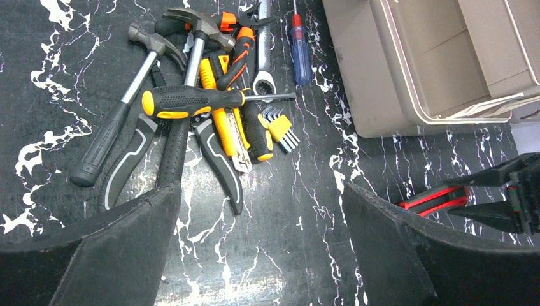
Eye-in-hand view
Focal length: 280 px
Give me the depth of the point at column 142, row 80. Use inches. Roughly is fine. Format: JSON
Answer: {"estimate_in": 11}
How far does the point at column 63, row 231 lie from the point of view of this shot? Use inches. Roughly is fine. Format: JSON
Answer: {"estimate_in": 3}
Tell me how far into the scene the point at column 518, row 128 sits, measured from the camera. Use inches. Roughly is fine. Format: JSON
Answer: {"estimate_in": 25}
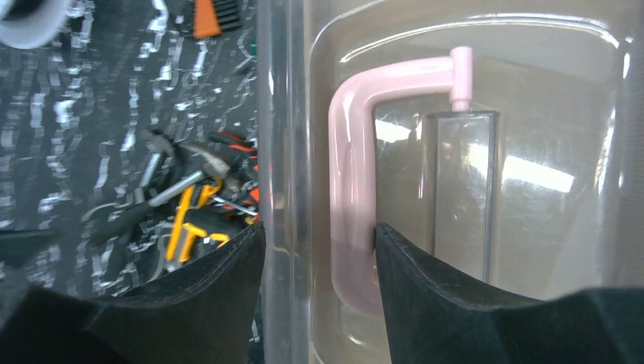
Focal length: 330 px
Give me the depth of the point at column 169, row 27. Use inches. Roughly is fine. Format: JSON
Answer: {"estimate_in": 16}
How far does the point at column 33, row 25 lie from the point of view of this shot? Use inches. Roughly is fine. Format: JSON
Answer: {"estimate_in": 19}
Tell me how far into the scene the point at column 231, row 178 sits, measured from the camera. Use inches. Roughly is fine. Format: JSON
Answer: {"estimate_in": 15}
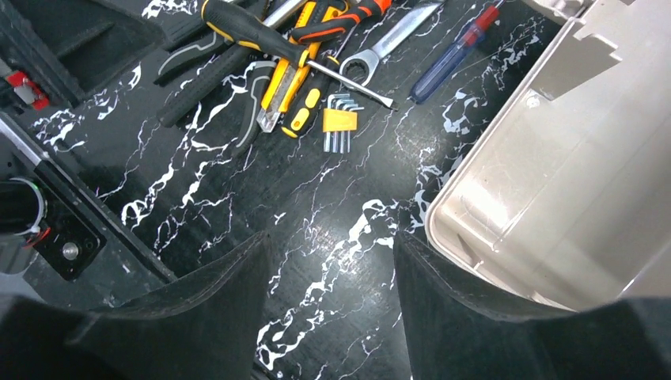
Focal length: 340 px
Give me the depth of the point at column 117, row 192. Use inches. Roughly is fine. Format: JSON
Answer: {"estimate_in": 15}
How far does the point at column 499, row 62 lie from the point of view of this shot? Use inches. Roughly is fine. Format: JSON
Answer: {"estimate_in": 13}
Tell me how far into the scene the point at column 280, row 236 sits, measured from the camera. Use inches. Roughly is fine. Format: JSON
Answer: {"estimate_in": 14}
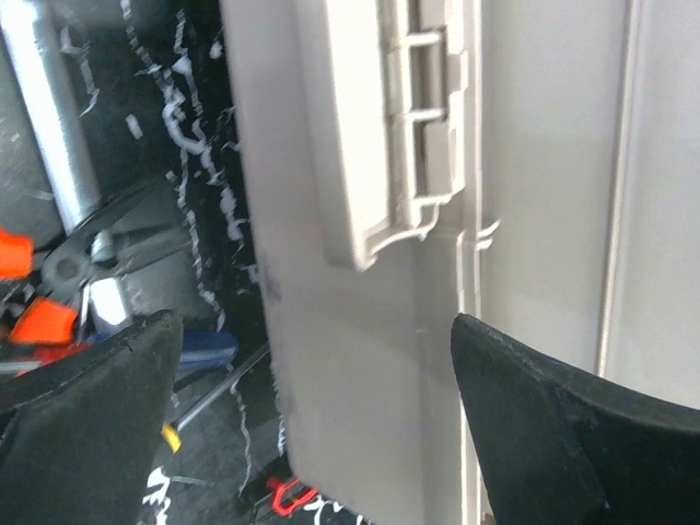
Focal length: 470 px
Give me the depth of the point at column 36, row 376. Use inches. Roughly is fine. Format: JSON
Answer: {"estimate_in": 3}
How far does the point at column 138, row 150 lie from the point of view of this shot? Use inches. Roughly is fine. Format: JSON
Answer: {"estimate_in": 8}
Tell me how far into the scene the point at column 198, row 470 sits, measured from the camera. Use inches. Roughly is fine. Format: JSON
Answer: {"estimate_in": 10}
